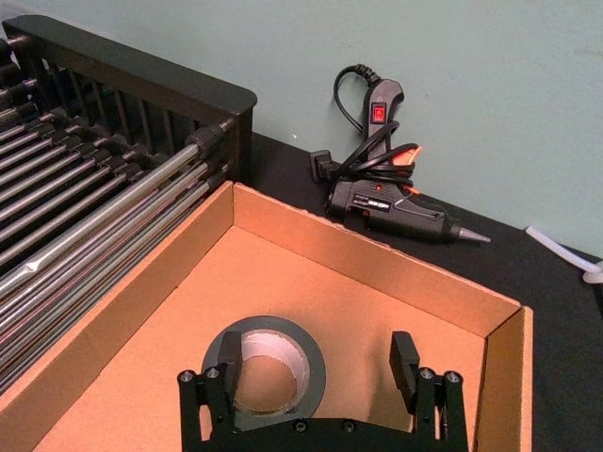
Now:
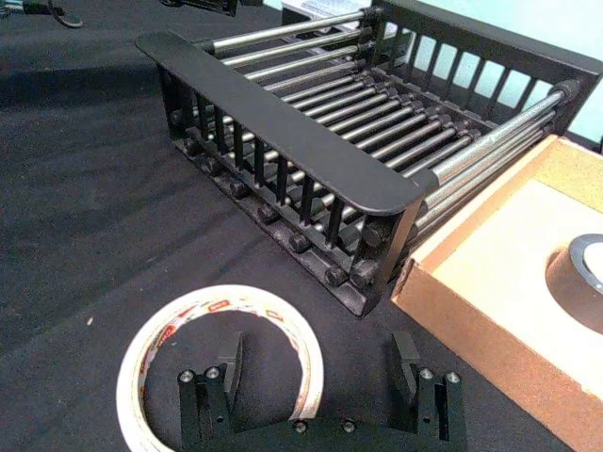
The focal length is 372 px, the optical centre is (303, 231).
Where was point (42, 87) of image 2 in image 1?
out of view
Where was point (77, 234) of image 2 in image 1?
out of view
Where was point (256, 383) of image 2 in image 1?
out of view
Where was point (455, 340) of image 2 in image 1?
out of view
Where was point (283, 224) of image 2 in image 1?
out of view
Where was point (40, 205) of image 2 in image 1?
out of view
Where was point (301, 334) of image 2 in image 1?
out of view
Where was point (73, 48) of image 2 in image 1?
out of view
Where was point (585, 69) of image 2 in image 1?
[227, 108]
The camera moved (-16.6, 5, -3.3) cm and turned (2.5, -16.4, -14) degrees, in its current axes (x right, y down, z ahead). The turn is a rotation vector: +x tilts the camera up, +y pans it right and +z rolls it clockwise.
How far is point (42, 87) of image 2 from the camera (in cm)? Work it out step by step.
Same point in image 1: out of view, so can't triangulate
Depth ≈ 36.5 cm
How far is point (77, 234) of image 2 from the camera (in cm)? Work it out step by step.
Same point in image 1: out of view, so can't triangulate
Depth ≈ 23.3 cm
